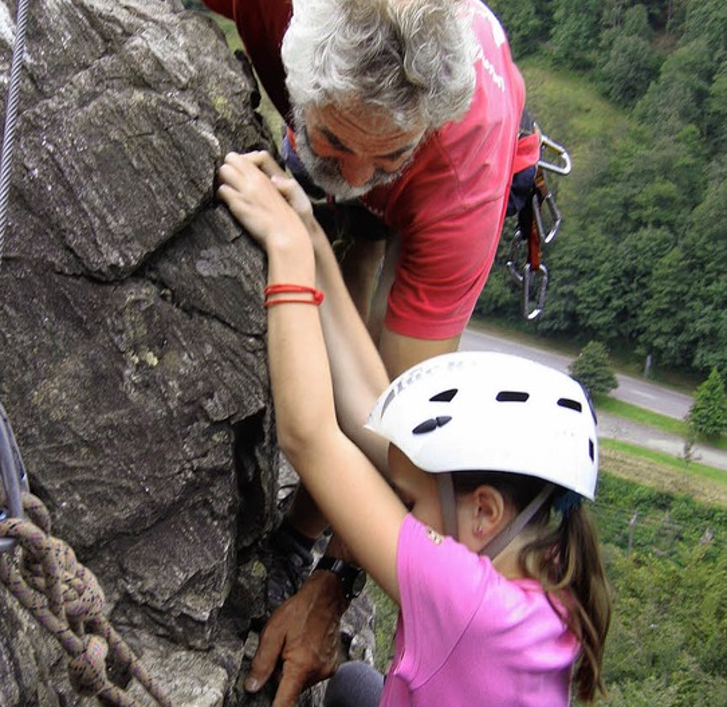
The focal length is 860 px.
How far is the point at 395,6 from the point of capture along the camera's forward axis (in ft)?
8.38

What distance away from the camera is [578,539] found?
255 centimetres

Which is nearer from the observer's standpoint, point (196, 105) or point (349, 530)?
point (349, 530)

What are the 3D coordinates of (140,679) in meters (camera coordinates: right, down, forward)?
(-0.65, 0.94, 2.51)

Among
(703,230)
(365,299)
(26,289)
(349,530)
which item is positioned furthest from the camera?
(703,230)

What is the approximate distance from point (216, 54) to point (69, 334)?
4.30ft

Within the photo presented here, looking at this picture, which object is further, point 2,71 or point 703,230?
point 703,230

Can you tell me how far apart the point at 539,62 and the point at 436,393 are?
72259 mm

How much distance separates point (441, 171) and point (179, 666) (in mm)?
2107

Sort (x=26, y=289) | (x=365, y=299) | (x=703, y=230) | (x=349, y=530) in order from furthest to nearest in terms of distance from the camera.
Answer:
(x=703, y=230) → (x=365, y=299) → (x=26, y=289) → (x=349, y=530)

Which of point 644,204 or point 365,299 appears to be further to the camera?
point 644,204

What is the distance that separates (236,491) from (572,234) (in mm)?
53686

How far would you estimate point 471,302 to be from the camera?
3646 mm

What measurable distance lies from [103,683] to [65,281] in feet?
4.62

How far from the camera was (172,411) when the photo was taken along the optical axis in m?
3.19

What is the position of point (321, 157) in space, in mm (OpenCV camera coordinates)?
(-152, -706, 3082)

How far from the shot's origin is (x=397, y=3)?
8.41 ft

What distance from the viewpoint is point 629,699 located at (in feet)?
80.2

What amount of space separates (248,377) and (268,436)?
1.19 ft

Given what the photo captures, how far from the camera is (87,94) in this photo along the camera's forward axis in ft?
9.99

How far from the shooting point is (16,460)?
2022mm

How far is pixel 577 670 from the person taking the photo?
8.37ft

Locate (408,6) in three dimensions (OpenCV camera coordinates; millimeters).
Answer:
(134, -1037, 2548)
